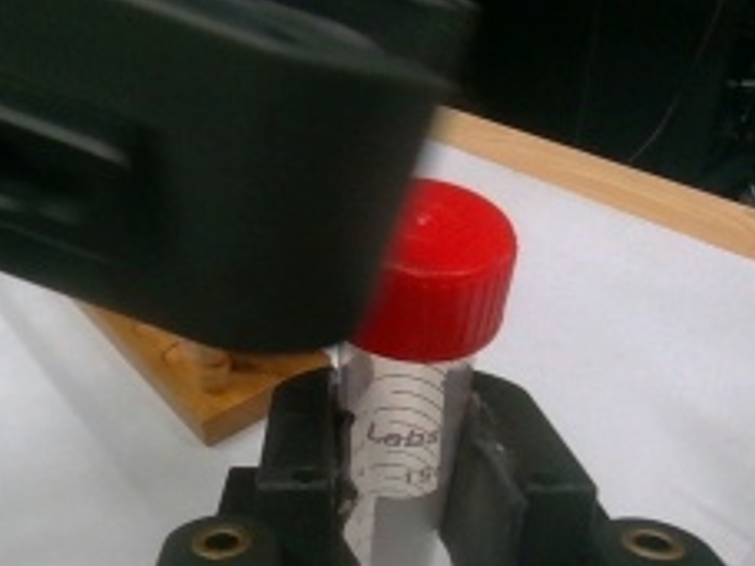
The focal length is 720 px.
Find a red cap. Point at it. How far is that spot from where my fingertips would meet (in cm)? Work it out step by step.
Where the fingertips would meet: at (380, 434), depth ~ 11.2 cm
Red cap: at (435, 273), depth ~ 6.3 cm
Ahead = object depth - fingertip depth = 6.3 - 11.2 = -4.9 cm
Right of the fingertips ~ 0.1 cm
Down from the fingertips ~ -1.7 cm
Distance = sqrt(ahead**2 + right**2 + down**2) = sqrt((-4.9)**2 + 0.1**2 + (-1.7)**2) = 5.2 cm
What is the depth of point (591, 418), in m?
0.301
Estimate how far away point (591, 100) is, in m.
1.455
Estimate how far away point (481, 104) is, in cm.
159.2
